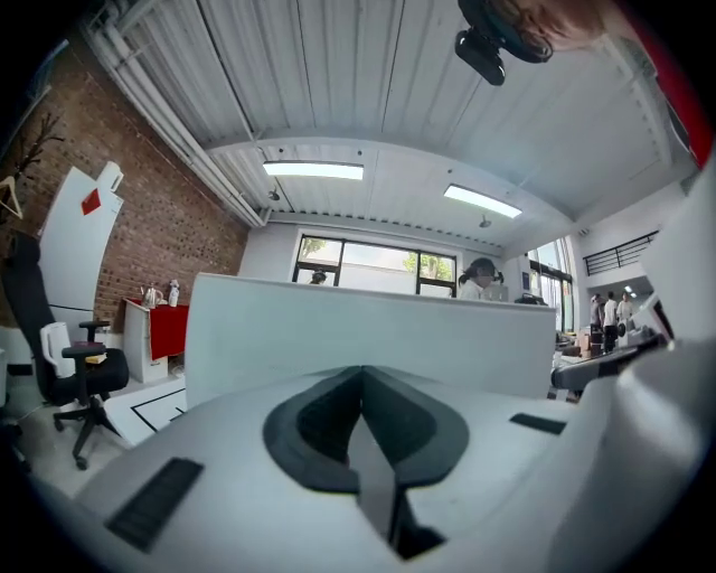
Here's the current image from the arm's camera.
**Which of the two, the point at x=298, y=275 or the point at x=455, y=203, is further from the camera?**
point at x=298, y=275

**Which of the two, the point at x=282, y=276 or the point at x=384, y=244, is further from the camera?**
point at x=384, y=244

**Which of the two, the point at x=427, y=246 or the point at x=442, y=221, is further from the camera?**
point at x=427, y=246

**Estimate the camera's range to the point at x=436, y=225. (in feet) Just the number.**
10

